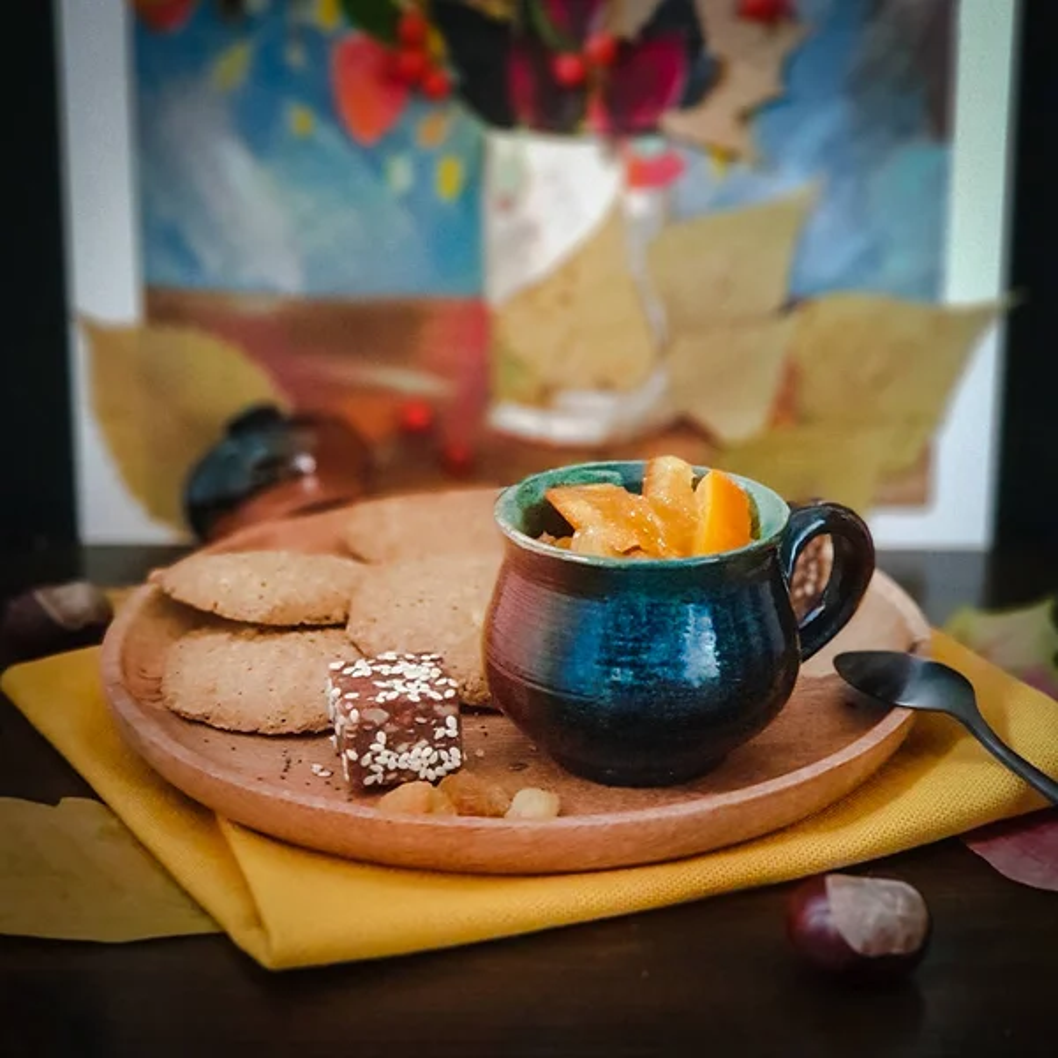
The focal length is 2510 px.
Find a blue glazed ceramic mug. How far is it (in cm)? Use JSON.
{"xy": [658, 635], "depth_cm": 67.3}
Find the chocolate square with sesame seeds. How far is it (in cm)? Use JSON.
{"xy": [394, 720], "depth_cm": 68.9}
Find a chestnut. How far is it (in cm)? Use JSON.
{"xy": [859, 926], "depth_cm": 63.7}
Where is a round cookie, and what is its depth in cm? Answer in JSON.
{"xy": [265, 586], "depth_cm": 78.0}
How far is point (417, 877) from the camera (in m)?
0.669
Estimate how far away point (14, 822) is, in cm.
70.4
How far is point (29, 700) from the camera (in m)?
0.784
